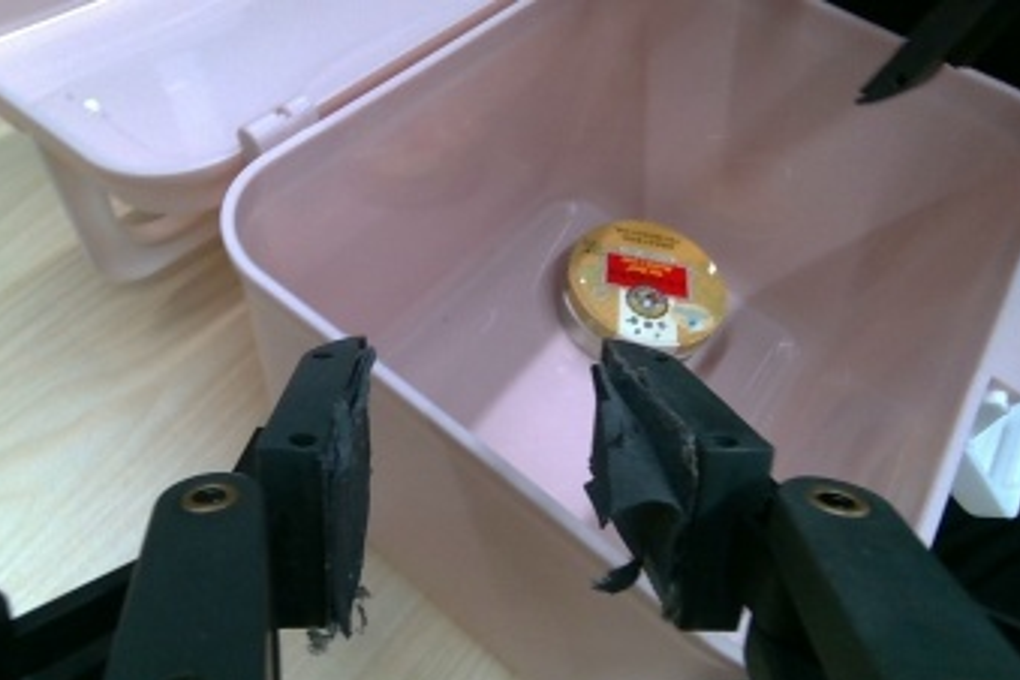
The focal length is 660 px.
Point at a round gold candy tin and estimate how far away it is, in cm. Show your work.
Pixel: (645, 293)
Opposite edges: (566, 285), (723, 291)
Size in the image = √((723 − 566)² + (291 − 285)²) = 157 px
True size ≈ 6.8 cm
Distance from the camera = focal length × true size / size in the image = 660 × 6.8 / 157 = 28.6 cm
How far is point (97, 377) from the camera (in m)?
0.258
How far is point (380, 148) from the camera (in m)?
0.190
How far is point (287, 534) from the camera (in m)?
0.074
